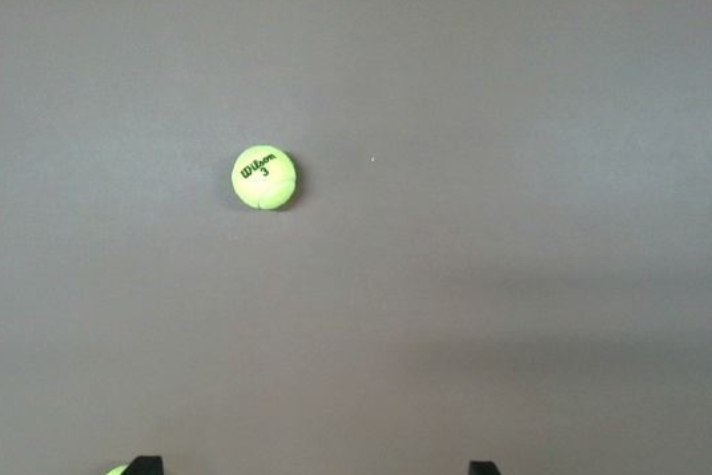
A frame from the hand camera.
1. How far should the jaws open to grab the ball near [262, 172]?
6.8 centimeters
